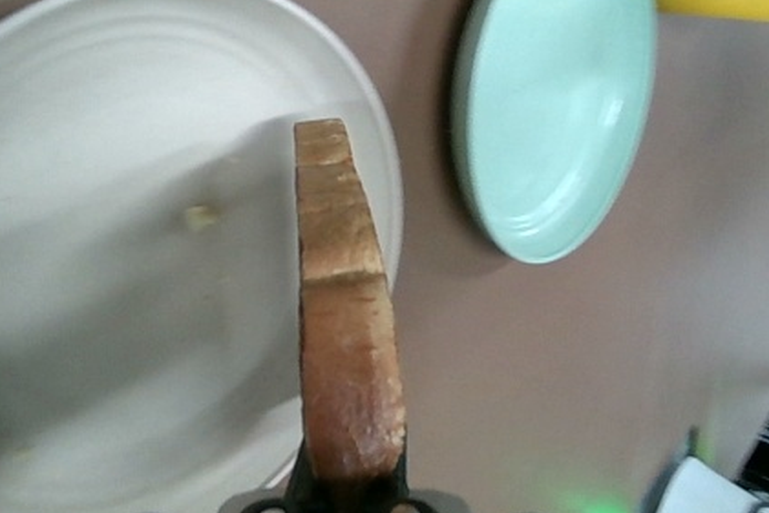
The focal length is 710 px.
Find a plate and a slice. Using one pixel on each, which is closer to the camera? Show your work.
Plate: at (30, 296), depth ≈ 21.5 cm
Slice: at (351, 314), depth ≈ 13.1 cm
Depths: 13.1 < 21.5
Closer: slice
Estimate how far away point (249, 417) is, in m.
0.293
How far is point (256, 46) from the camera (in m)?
0.254
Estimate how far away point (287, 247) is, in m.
0.293
